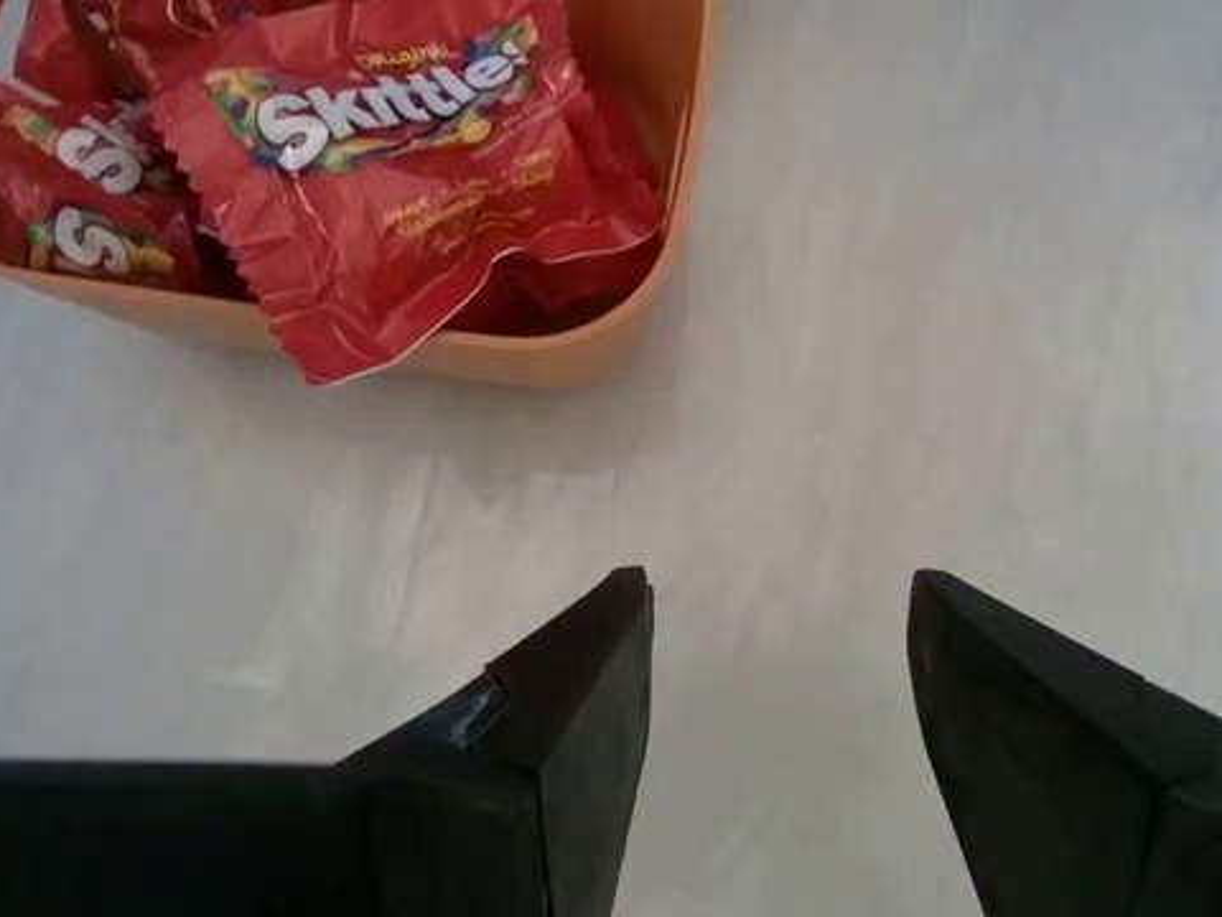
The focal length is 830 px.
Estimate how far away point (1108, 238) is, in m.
0.23
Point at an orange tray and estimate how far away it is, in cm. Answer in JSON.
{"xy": [653, 59], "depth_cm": 19.6}
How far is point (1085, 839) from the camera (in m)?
0.06
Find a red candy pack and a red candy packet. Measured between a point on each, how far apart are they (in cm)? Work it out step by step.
Red candy pack: at (87, 189), depth ~ 16.4 cm
Red candy packet: at (370, 123), depth ~ 15.1 cm
Gap in the image plane ~ 6.2 cm
Depth gap = 16.4 - 15.1 = 1.3 cm
Distance = sqrt(gap in the image plane**2 + depth gap**2) = sqrt(6.2**2 + 1.3**2) = 6.3 cm
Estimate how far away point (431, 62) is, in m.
0.16
